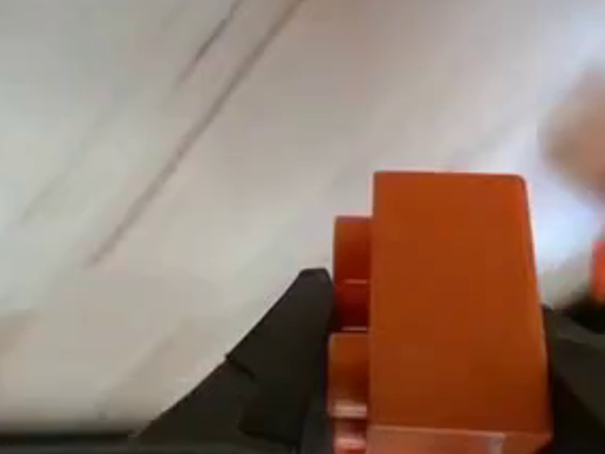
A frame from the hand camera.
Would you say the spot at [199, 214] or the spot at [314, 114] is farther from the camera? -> the spot at [199, 214]
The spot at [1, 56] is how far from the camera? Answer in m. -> 0.096 metres
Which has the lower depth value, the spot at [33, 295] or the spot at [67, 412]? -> the spot at [33, 295]
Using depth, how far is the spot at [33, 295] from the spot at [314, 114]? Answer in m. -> 0.080 metres
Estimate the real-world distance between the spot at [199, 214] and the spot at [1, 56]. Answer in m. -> 0.052 metres
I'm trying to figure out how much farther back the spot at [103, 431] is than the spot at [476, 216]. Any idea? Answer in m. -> 0.178 metres
